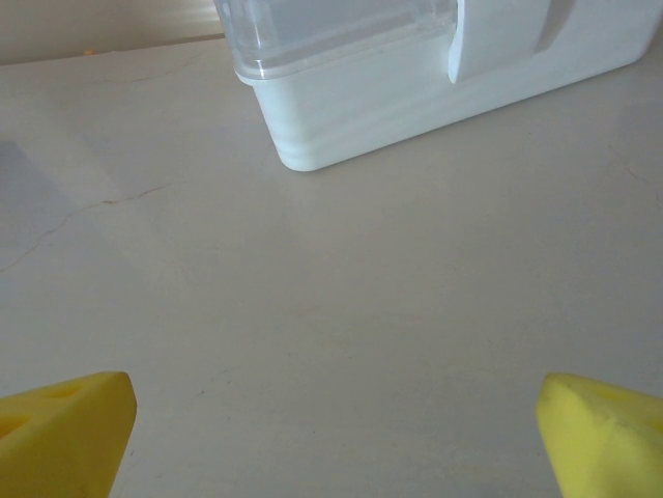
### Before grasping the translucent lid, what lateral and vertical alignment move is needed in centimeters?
2.7 cm left, then 7.6 cm up

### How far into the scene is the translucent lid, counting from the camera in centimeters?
18.8 cm

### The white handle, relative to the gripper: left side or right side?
Right

